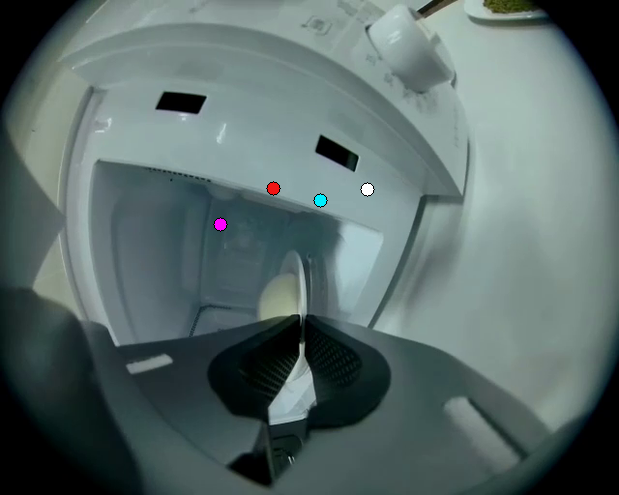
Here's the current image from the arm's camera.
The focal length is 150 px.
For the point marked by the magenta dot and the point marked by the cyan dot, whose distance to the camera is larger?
The point marked by the magenta dot
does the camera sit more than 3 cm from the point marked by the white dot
Yes
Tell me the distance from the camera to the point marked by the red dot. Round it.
About 6 cm
